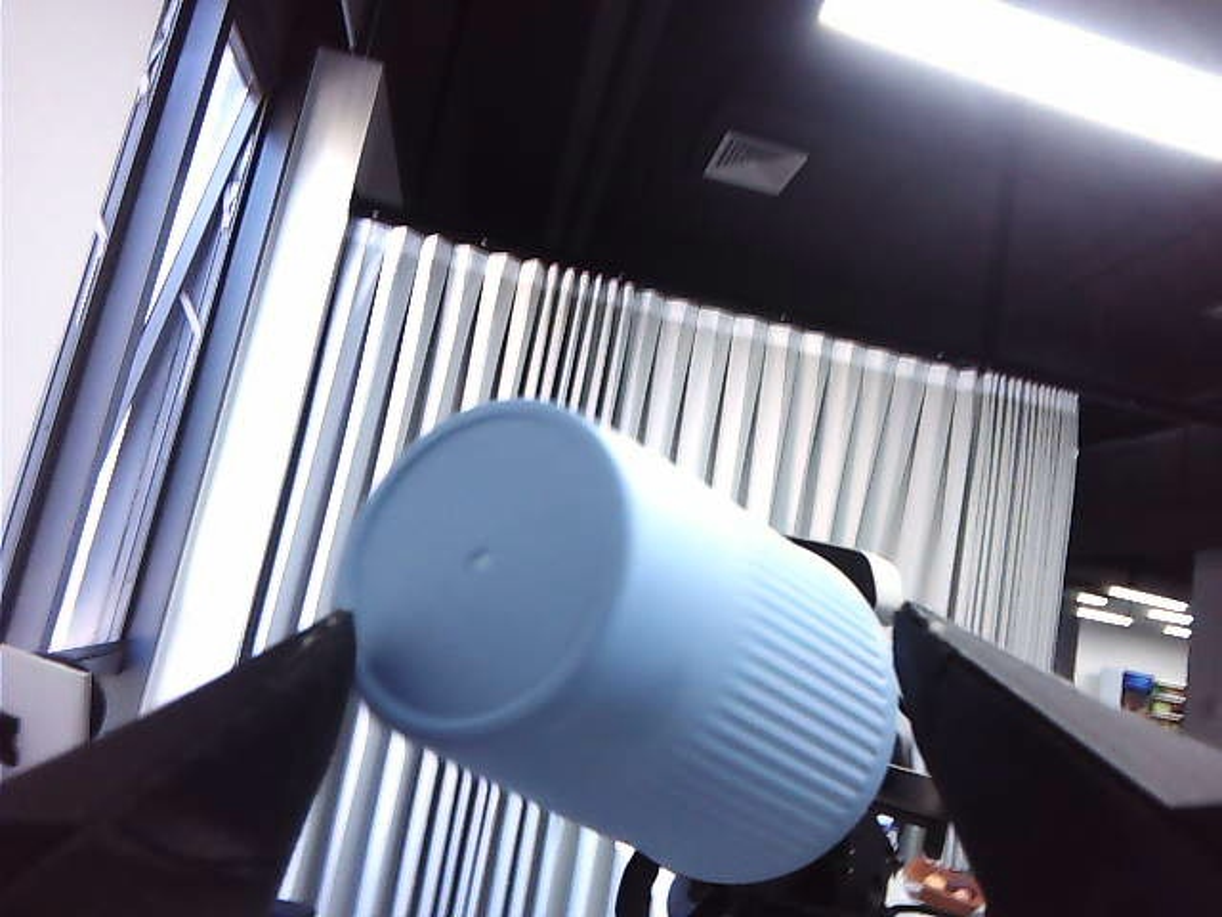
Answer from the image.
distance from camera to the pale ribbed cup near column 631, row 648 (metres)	0.117
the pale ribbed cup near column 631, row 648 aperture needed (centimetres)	5.4
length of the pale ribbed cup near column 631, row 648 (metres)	0.095
